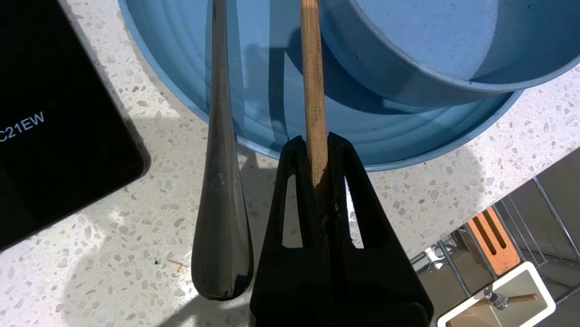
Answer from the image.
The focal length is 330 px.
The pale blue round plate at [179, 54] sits fifteen centimetres from the camera.
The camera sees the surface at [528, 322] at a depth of forty-four centimetres.
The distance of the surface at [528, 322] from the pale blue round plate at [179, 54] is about fifty-five centimetres.
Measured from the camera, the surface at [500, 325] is forty-five centimetres away.
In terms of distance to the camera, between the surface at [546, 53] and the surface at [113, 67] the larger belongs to the surface at [113, 67].
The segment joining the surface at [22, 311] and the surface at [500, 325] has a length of fifty-four centimetres.
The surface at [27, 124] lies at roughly fourteen centimetres from the camera.
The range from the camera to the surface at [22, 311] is fourteen centimetres.
